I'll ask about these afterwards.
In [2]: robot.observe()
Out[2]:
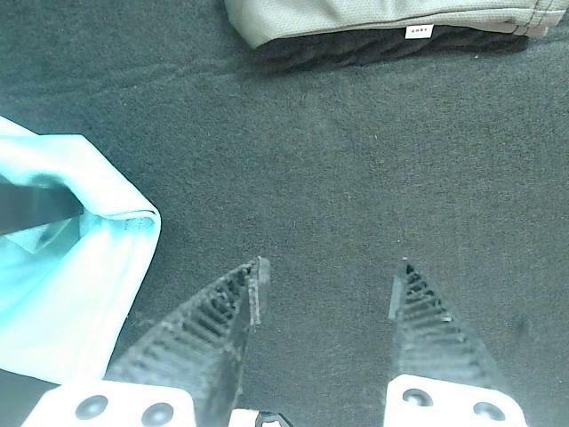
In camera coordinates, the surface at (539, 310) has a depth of 250 mm.
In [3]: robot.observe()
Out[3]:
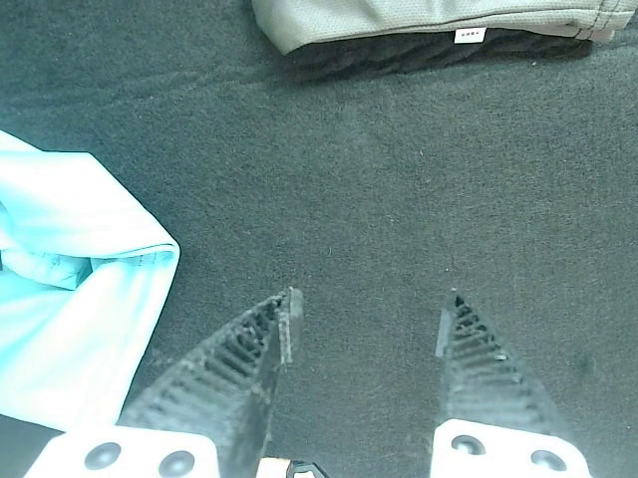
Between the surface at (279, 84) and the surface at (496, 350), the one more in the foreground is the surface at (496, 350).
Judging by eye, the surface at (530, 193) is 238 mm from the camera.
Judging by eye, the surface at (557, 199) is 238 mm from the camera.
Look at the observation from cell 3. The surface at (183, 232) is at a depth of 240 mm.
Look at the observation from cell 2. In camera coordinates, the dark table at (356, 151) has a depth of 236 mm.
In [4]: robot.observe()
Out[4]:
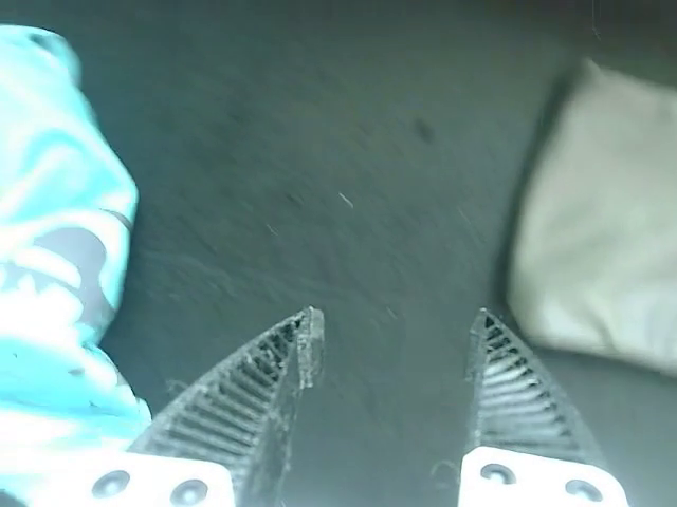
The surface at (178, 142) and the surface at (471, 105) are 175 mm apart.
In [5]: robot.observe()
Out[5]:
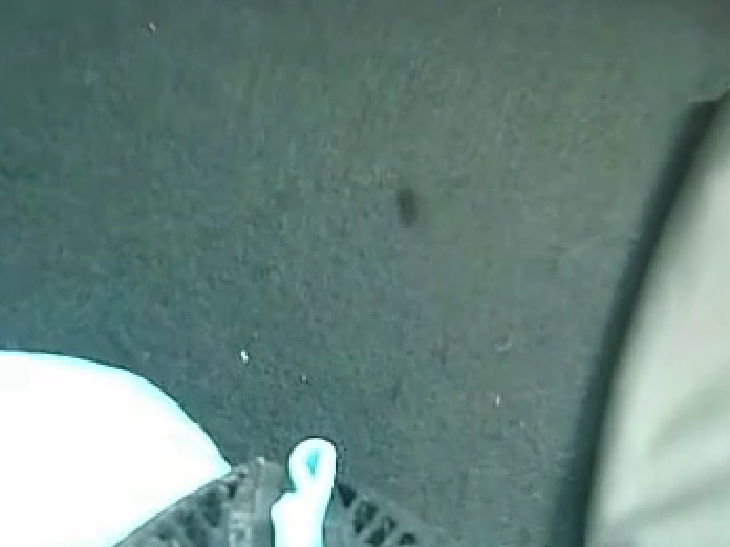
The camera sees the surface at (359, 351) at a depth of 265 mm.
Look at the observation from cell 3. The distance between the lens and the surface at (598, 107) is 231 mm.
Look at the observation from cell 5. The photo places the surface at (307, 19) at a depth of 270 mm.
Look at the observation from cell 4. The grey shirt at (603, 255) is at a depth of 266 mm.
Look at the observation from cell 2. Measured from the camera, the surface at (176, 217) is 241 mm away.
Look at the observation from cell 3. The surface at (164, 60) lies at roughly 227 mm from the camera.
